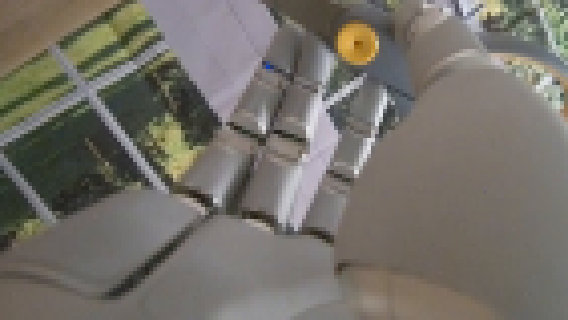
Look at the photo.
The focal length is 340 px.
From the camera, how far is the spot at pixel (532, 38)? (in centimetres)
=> 55.4 cm
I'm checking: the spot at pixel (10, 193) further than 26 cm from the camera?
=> yes
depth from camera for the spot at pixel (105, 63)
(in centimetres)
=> 55.1 cm
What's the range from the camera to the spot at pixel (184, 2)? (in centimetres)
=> 55.0 cm
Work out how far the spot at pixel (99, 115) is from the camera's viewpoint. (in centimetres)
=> 55.6 cm
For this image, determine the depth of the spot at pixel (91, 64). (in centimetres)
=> 54.8 cm
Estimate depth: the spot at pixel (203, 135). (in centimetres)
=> 57.3 cm
